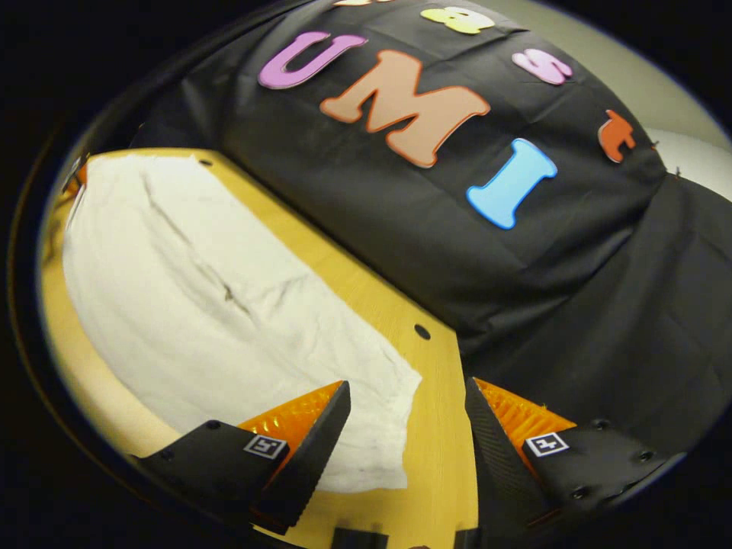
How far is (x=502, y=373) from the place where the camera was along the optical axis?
70.6 cm

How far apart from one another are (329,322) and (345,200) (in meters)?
0.40

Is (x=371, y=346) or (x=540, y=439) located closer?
(x=540, y=439)

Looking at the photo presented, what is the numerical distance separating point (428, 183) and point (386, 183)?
11.7 centimetres

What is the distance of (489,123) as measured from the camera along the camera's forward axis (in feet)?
1.63

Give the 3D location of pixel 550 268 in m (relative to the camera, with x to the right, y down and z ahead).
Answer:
(0.573, -0.027, 0.604)

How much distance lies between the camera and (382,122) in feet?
1.77

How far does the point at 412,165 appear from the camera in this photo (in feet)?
1.97

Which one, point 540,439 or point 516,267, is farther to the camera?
point 516,267

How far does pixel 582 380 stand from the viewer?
51.5cm

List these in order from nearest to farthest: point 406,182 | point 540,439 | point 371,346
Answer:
1. point 540,439
2. point 371,346
3. point 406,182

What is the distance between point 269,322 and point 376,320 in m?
0.26

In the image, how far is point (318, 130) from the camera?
57.4cm

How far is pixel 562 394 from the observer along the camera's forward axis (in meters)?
0.54

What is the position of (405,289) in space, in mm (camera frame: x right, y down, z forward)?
(117, 50, 719)

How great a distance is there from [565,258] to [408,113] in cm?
69.3

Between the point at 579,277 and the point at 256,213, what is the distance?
40.26 inches

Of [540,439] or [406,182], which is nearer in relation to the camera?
[540,439]

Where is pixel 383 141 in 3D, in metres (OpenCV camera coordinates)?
(0.032, -0.411, 0.574)

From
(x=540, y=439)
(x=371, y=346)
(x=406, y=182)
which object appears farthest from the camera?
(x=406, y=182)

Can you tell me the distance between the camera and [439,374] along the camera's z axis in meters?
0.50

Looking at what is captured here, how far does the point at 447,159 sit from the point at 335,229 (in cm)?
38.9

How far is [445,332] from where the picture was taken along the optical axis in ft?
2.31
